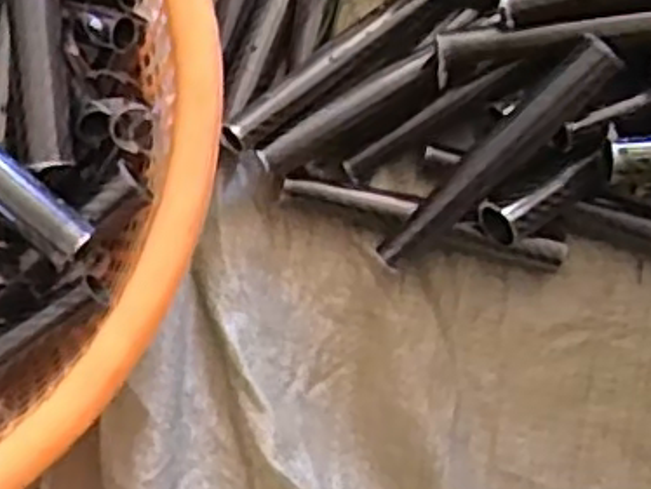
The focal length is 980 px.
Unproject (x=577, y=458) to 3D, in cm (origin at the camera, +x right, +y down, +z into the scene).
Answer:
(12.9, 10.9, 51.7)

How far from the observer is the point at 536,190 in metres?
0.495

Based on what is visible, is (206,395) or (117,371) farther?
(206,395)

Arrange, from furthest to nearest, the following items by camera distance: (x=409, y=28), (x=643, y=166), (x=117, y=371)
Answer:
(x=409, y=28), (x=643, y=166), (x=117, y=371)

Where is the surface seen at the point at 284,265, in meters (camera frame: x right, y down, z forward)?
(-0.022, 0.011, 0.516)

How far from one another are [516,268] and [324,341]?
0.107m

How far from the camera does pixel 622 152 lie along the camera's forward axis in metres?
0.469

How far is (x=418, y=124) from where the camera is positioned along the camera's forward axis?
511 mm

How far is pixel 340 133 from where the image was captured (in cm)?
50.3

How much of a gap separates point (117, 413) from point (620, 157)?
264mm

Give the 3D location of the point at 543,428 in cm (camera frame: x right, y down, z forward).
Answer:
(11.2, 9.4, 51.6)

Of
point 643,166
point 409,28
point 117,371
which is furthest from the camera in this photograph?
point 409,28

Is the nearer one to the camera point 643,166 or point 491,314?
point 643,166

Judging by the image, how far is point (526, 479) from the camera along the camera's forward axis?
511 mm

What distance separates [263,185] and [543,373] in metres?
0.176

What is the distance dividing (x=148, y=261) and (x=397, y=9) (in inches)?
8.09

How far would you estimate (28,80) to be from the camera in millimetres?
411

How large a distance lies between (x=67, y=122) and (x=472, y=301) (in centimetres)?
23.0

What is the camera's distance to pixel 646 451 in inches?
20.46

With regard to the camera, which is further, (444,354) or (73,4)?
(444,354)

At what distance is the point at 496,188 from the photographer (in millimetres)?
483

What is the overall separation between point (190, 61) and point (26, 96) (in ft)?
0.236

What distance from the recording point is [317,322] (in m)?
0.512
